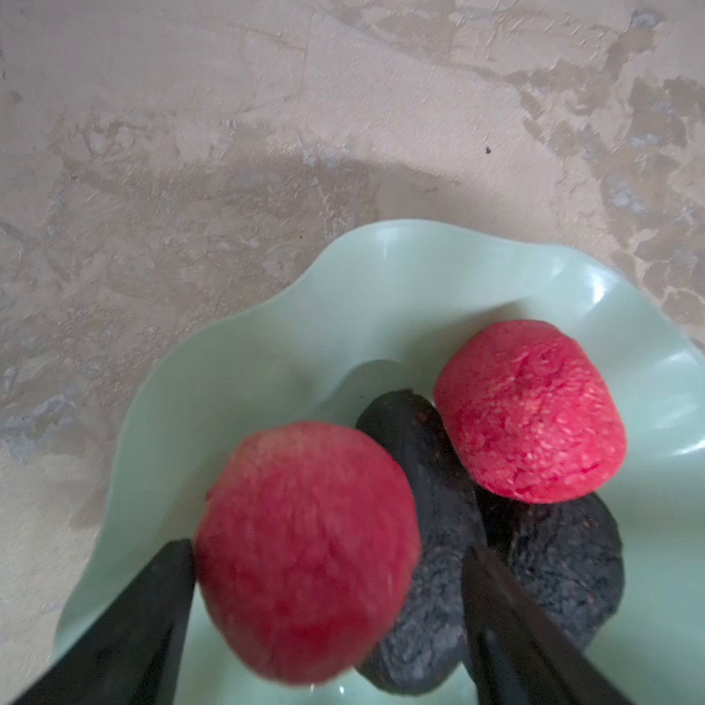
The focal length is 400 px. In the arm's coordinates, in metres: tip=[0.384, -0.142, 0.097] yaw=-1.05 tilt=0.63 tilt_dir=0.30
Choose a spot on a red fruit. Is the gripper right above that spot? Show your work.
Red fruit: at (301, 487)
Spot straight below the gripper: (322, 569)
Error right in the image ≈ -0.006 m
Error up in the image ≈ 0.018 m
Image right, in the arm's axes = (cos(yaw), sin(yaw)) = (cos(-1.05), sin(-1.05)) = (0.498, -0.867)
Image up, in the arm's axes = (-sin(yaw), cos(yaw)) = (0.867, 0.498)
Move = error right × image right + error up × image up = -0.006 × (0.498, -0.867) + 0.018 × (0.867, 0.498) = (0.013, 0.014) m
Goal = tip + move = (0.384, -0.142) + (0.013, 0.014) = (0.397, -0.128) m
Distance to move = √(0.013² + 0.014²) = 0.019 m
Lined up (within 0.02 m)? 0.019 < 0.02, so yes
